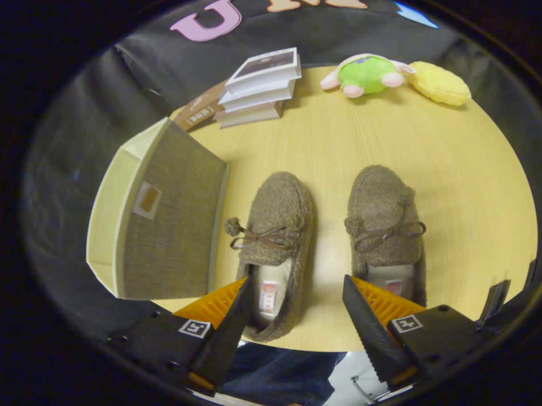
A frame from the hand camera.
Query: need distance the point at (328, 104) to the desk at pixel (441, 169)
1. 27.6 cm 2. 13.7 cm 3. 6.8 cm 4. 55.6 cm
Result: 1.
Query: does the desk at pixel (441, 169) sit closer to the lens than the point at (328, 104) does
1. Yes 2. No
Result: 1.
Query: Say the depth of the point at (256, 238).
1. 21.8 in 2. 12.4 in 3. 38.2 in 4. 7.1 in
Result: 4.
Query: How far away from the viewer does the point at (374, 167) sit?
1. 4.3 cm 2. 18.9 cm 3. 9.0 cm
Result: 2.
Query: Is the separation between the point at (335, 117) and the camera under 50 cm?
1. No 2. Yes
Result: 2.
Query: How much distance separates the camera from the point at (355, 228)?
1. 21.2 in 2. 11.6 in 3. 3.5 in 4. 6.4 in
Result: 4.
